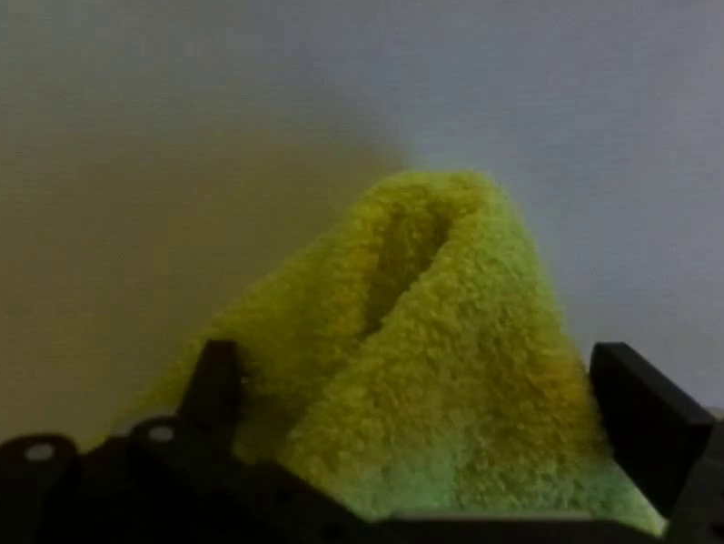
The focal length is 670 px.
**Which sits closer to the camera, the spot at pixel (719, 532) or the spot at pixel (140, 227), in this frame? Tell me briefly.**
Going with the spot at pixel (719, 532).

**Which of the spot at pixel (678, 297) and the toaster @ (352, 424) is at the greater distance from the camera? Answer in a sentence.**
I can't spot any toaster.

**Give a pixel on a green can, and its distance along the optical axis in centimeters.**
The camera can't see the green can from here.

